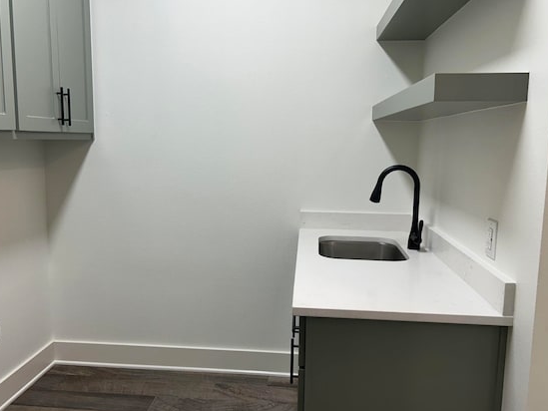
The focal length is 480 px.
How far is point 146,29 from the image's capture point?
2.54 metres

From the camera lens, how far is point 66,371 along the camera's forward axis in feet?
8.85

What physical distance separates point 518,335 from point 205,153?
1.76 metres

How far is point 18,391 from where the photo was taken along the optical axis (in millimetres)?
2434

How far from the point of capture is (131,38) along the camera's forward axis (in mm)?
2547

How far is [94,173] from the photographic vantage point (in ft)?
8.72

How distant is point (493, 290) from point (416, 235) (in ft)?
2.56

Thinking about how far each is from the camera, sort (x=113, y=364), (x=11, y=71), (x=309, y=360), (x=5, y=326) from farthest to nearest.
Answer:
(x=113, y=364), (x=5, y=326), (x=11, y=71), (x=309, y=360)

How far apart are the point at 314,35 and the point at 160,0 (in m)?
0.84

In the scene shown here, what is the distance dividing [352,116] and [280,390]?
1.50 metres

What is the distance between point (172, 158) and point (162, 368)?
4.00ft

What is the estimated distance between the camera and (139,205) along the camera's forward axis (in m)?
2.67

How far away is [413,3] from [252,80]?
954 mm

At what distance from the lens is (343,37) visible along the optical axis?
8.17 ft

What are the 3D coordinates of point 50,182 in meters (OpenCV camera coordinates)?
(-1.28, -0.13, 2.68)

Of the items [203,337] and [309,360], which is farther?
[203,337]

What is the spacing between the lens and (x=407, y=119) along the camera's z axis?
239 cm

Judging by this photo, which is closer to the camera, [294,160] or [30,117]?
[30,117]

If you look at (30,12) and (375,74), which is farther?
(375,74)

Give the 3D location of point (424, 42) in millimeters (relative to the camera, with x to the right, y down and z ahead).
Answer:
(766, -830, 2458)

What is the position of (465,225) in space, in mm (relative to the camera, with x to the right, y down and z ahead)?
(731, 78, 1849)

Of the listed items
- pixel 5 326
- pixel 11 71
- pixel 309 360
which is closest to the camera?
pixel 309 360

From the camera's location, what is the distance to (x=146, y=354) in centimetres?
275
